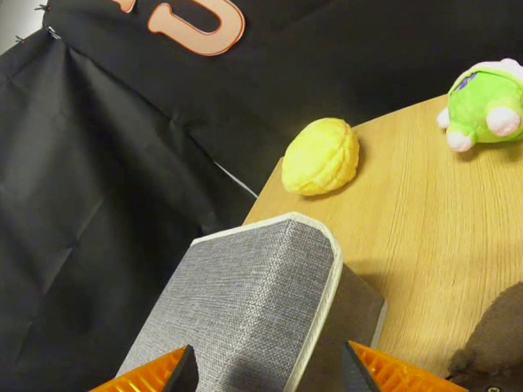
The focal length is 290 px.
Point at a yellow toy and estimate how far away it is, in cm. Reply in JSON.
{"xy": [319, 162], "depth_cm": 47.8}
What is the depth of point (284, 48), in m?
0.58
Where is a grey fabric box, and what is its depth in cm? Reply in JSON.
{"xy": [264, 300], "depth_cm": 18.5}
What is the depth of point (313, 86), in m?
0.66
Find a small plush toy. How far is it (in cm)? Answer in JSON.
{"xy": [489, 113], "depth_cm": 22.1}
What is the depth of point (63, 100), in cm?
81.2
